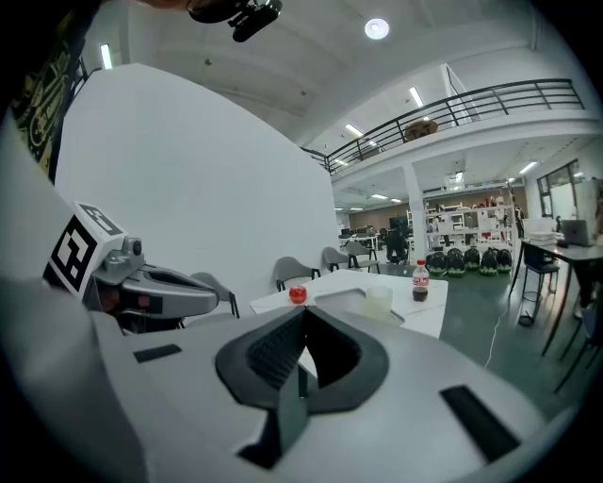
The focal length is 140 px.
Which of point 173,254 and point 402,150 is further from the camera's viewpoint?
point 402,150

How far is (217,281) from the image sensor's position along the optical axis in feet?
3.768

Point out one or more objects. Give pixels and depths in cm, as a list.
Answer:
- cup [379,303]: 35.3 cm

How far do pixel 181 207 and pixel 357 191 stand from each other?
522.4 cm

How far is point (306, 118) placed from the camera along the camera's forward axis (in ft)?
14.670

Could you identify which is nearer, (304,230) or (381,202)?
(304,230)

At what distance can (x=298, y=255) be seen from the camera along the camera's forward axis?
178.3cm

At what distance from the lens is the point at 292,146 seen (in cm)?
181.4

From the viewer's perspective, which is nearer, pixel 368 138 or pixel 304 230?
pixel 304 230

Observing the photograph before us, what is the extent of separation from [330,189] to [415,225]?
2019 mm

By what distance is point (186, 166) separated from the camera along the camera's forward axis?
1.027 metres

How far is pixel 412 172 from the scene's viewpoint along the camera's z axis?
2480 mm

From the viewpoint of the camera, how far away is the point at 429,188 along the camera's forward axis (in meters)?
4.513

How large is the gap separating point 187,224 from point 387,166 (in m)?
3.892

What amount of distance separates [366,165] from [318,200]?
7.482 feet

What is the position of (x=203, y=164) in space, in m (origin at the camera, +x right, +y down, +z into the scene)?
(-1.010, -0.730, 1.134)

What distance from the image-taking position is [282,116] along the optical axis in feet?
14.271

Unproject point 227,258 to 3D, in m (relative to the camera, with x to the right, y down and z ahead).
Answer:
(-0.766, 0.200, 1.275)
